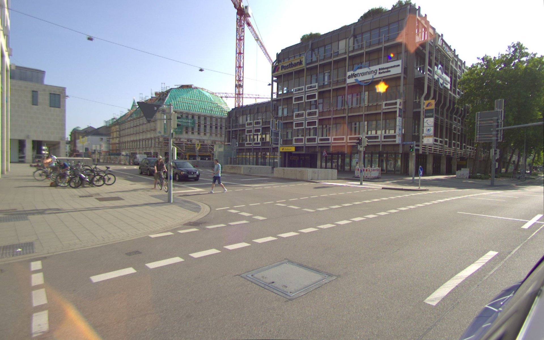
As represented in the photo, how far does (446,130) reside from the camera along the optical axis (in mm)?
41005

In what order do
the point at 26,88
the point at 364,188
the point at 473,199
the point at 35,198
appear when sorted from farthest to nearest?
the point at 26,88
the point at 364,188
the point at 473,199
the point at 35,198

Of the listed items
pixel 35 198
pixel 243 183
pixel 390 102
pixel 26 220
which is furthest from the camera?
pixel 390 102

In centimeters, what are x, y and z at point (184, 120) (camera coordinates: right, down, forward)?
(-2022, -1082, 6819)

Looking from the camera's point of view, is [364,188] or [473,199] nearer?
[473,199]

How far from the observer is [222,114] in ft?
251

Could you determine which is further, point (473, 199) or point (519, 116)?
point (519, 116)

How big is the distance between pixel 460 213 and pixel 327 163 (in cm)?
4705

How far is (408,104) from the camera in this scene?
34784 millimetres

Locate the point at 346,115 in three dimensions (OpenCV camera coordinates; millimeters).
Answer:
(11039, -6919, 39450)

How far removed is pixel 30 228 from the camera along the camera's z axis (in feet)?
21.2

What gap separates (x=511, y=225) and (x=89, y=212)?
11594 mm

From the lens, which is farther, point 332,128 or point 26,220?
point 332,128

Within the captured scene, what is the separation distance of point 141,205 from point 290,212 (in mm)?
5342

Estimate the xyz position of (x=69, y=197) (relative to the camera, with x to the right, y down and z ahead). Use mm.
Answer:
(-8229, 1236, 11619)

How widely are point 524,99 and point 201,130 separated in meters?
61.3

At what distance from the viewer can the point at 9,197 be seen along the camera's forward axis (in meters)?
11.0

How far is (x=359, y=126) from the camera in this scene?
39402 mm

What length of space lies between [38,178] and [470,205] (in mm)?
24953

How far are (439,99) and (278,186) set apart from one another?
31755mm

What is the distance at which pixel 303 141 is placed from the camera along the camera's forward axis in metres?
45.1

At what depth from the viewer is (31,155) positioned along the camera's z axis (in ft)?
174

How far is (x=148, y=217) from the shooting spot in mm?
7993
